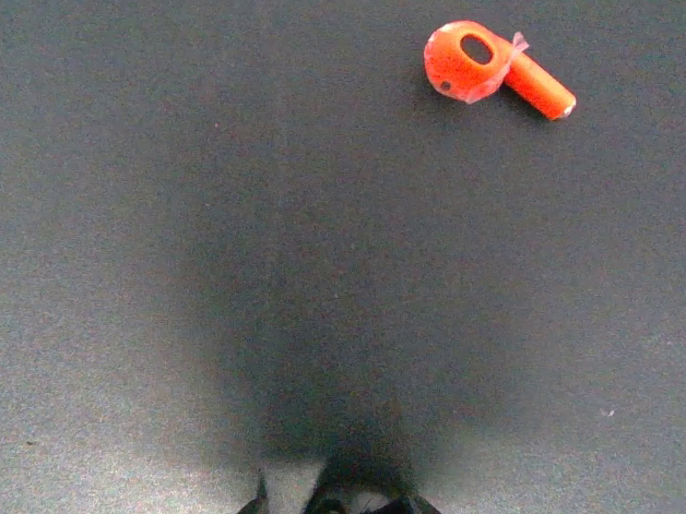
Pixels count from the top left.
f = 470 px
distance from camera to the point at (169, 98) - 0.099 m
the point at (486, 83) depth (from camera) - 0.090 m
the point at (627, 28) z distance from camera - 0.103 m
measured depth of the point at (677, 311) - 0.109 m
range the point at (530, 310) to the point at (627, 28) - 0.064 m
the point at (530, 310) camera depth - 0.107 m
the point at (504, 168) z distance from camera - 0.104 m
